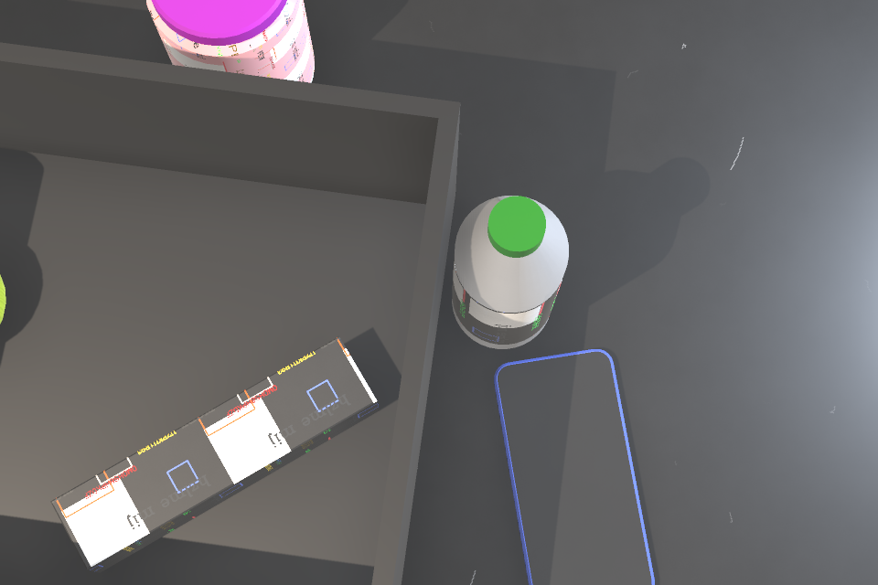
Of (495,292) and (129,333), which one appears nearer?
(495,292)

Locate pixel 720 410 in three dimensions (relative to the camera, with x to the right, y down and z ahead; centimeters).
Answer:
(17.4, 7.3, 96.7)

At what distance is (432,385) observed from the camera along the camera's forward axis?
97.0 cm

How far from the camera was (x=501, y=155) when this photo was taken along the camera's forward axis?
100.4 centimetres

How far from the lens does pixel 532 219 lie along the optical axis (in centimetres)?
80.8

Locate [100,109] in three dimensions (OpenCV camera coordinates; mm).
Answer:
(-194, -105, 894)

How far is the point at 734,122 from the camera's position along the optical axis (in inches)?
39.76

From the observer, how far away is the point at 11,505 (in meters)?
0.949

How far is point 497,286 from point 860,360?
27.0 centimetres

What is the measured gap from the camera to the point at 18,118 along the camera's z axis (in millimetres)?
933

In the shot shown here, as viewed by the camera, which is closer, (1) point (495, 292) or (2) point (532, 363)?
(1) point (495, 292)

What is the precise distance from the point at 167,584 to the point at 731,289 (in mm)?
393

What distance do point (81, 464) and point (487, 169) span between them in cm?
31.4

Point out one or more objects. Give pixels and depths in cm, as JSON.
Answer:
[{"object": "bottle", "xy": [508, 271], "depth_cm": 83.2}]

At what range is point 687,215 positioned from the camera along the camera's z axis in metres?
0.996

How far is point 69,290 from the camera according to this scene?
980 mm

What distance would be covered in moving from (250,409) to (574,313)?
21.3 cm
